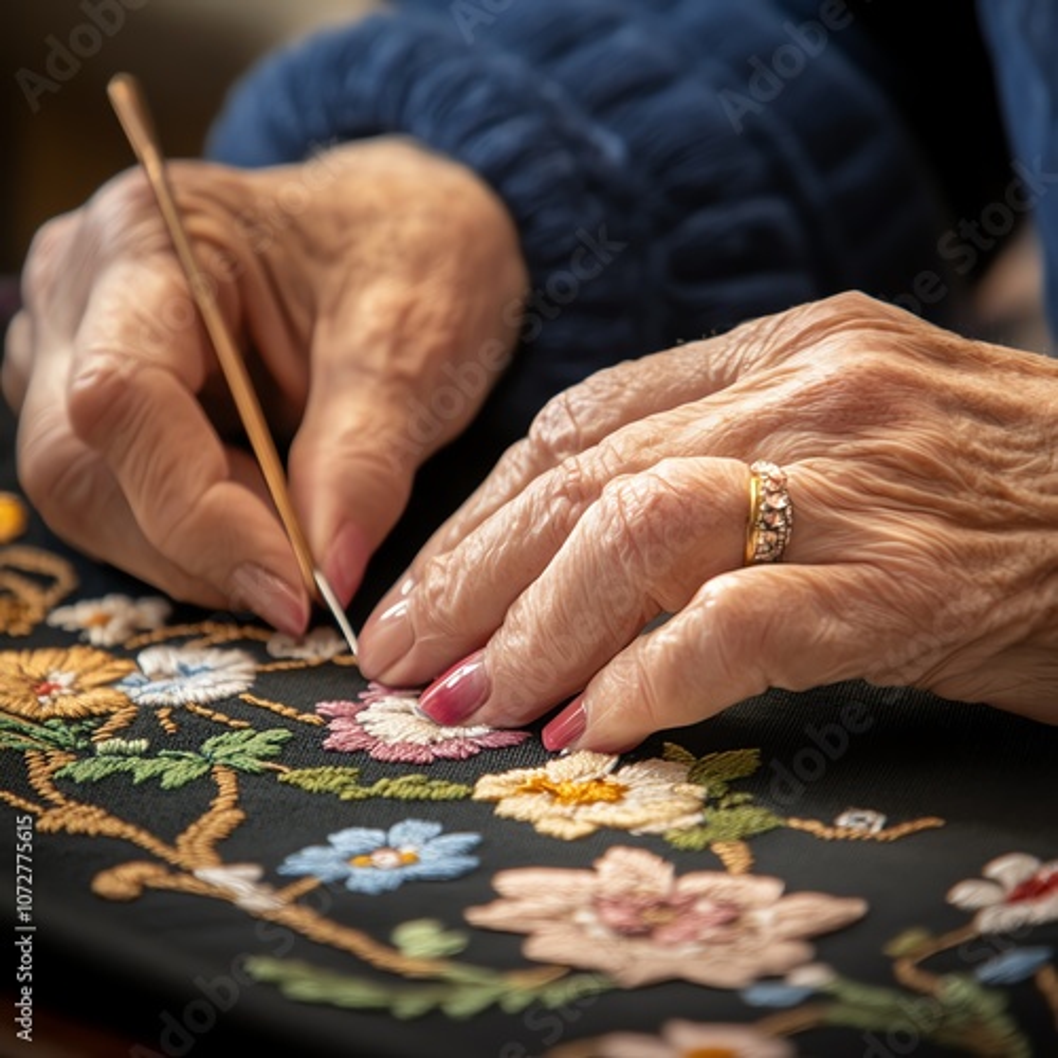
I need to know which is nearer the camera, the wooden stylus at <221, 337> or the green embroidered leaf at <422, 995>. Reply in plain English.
The green embroidered leaf is nearer the lens.
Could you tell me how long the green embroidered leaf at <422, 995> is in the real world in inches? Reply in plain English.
around 2.3in
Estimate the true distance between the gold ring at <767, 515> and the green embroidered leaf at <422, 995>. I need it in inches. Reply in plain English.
~5.0in
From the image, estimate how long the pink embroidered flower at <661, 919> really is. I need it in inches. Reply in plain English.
My estimate is 2.5in.
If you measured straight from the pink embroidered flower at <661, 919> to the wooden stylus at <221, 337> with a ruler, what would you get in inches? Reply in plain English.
Approximately 8.0in.
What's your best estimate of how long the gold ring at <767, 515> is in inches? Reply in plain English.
It comes to about 0.7in.
